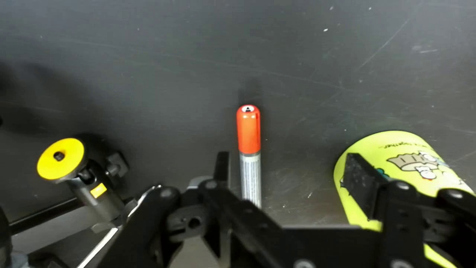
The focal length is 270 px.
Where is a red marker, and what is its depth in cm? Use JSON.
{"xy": [248, 127], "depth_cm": 20.7}
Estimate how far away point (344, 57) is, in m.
0.19
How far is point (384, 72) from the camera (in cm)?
19.6
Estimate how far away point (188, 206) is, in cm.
11.3
